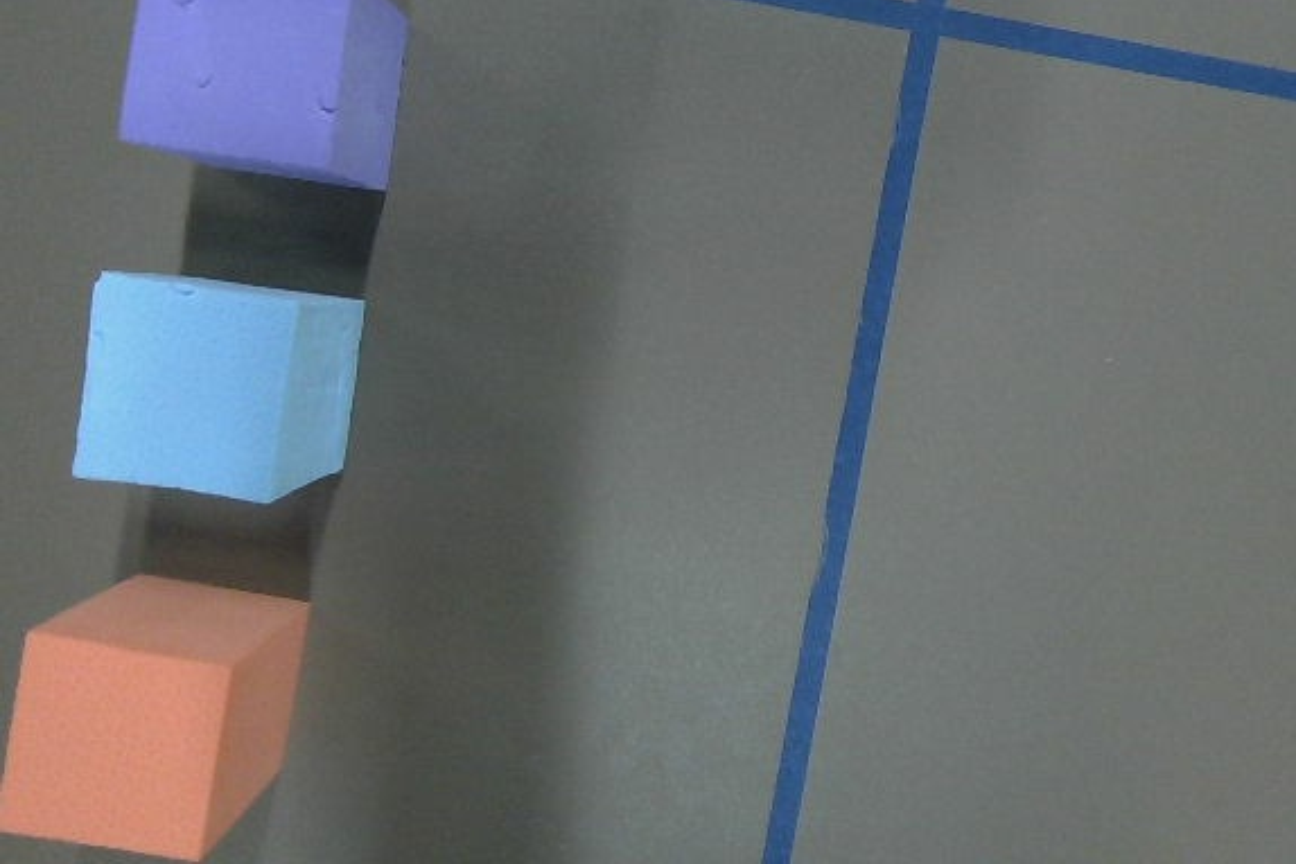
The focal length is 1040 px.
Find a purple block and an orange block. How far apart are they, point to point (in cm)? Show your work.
Purple block: at (263, 53), depth ≈ 30.4 cm
Orange block: at (159, 689), depth ≈ 30.5 cm
Gap in the image plane ≈ 18.9 cm
Depth gap = 30.5 − 30.4 = 0.1 cm
Total distance = √(gap in the image plane² + depth gap²) = √(18.9² + 0.1²) = 18.9 cm
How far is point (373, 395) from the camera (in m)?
0.37
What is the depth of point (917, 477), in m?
0.38
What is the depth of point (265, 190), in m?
0.36
